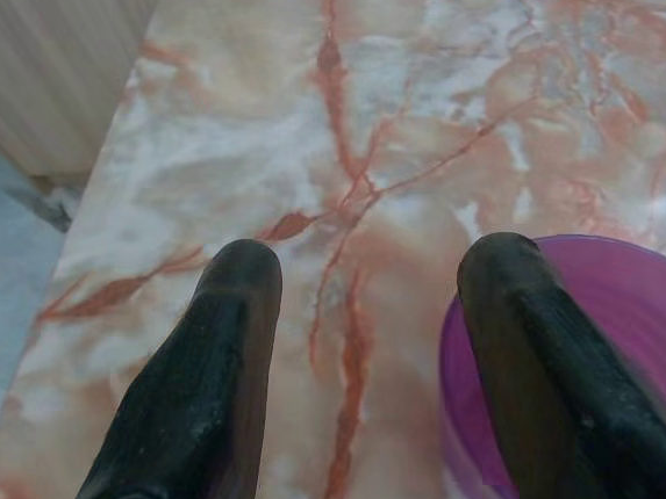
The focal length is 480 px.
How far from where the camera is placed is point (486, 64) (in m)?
0.298

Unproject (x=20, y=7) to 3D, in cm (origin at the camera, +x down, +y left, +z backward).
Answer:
(-42.5, 54.7, -82.3)

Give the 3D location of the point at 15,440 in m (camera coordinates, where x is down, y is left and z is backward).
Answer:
(0.078, 0.130, -0.194)

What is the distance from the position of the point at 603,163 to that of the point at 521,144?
43 mm

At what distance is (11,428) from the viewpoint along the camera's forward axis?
197mm

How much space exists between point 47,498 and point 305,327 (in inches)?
4.60

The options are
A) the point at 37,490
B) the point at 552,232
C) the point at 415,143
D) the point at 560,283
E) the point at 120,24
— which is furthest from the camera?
the point at 120,24

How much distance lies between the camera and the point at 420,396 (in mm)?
187

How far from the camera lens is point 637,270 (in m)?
0.123

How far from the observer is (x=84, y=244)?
246mm

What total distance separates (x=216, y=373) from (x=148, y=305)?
0.175 metres

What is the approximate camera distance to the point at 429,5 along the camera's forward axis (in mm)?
341

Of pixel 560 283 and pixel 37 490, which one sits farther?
pixel 37 490

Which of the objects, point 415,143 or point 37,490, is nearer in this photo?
point 37,490

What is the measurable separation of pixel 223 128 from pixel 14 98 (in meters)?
0.906

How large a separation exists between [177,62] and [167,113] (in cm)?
5.4

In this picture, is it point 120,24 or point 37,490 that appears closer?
point 37,490

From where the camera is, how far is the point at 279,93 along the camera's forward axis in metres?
0.299

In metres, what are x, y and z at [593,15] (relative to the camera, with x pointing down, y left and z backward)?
(-0.160, -0.178, -0.318)

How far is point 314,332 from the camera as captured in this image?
207mm

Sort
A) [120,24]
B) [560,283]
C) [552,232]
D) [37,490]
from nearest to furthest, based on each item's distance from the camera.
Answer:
[560,283], [37,490], [552,232], [120,24]

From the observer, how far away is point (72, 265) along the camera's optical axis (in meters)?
0.239

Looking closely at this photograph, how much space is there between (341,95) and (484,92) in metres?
0.087
